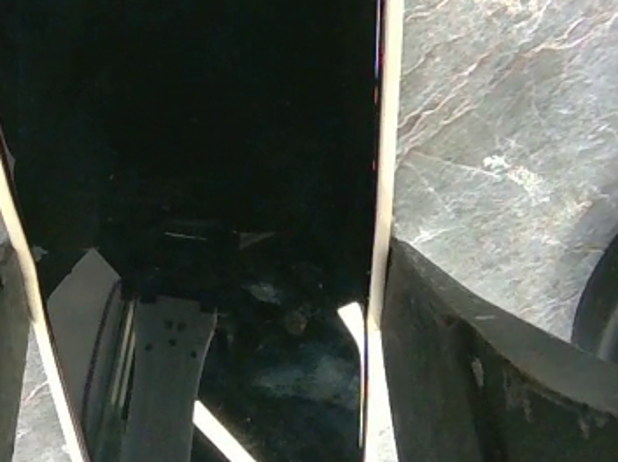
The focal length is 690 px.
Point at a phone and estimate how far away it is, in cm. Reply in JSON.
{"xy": [175, 149], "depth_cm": 12.8}
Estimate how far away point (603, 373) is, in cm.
7.7
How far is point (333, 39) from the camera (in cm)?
11.7
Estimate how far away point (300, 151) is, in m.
0.128
